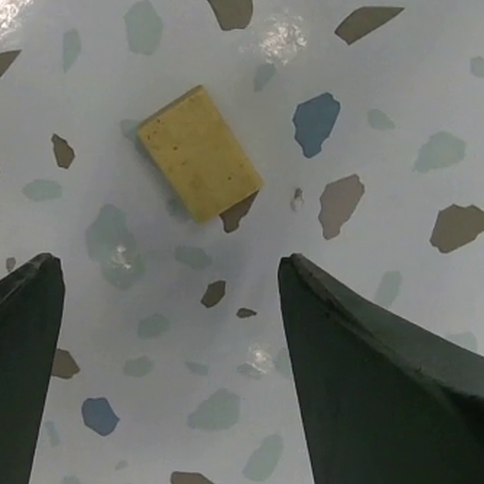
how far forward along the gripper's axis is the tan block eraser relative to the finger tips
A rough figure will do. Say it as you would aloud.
Twenty-nine millimetres
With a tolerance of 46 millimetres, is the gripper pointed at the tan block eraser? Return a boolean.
True
